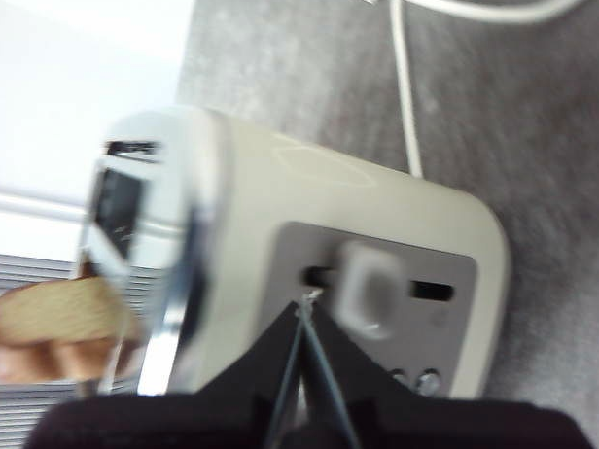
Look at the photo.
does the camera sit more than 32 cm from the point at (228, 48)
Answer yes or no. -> Yes
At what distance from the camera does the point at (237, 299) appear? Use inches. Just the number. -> 5.6
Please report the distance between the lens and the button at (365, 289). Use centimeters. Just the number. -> 14.8
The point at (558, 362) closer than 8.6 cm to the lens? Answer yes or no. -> No
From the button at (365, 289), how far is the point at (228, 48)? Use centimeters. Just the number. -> 63.0
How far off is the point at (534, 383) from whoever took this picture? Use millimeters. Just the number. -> 216
